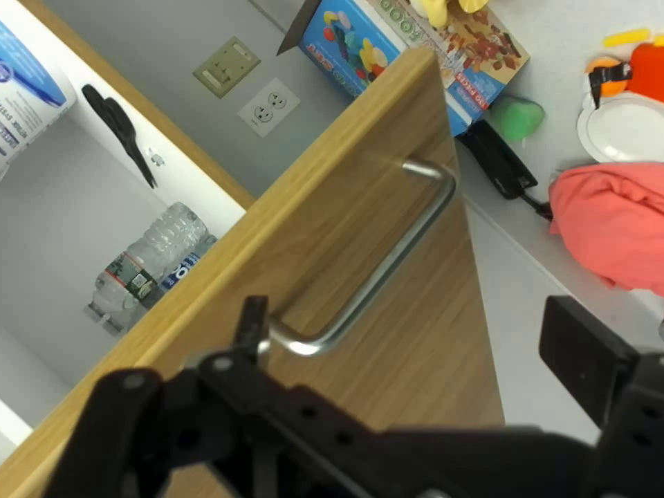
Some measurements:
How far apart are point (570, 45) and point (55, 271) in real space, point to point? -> roughly 83.6 cm
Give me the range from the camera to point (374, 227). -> roughly 24.0 cm
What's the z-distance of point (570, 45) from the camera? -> roughly 75.1 cm
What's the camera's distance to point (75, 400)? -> roughly 16.8 cm
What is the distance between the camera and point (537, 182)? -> roughly 98.6 cm
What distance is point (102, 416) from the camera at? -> roughly 9.5 cm
